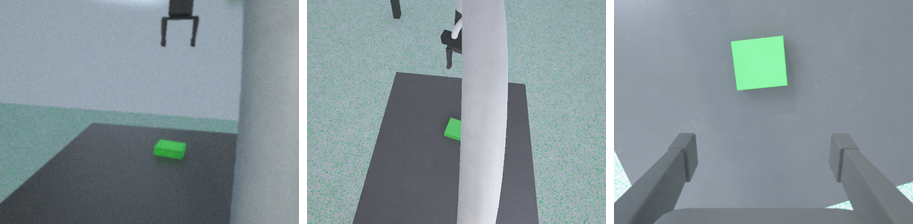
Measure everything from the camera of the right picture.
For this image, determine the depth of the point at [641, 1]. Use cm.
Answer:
Estimated at 39.1 centimeters.
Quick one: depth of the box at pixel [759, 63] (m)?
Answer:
0.382 meters or so.
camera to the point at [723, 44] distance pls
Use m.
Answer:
Roughly 0.400 meters.
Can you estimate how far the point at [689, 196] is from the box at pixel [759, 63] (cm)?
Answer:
My estimate is 25.0 centimeters.
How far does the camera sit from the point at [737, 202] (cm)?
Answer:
The point at [737, 202] sits about 45.5 centimeters away.
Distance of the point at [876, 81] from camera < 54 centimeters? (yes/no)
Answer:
Yes
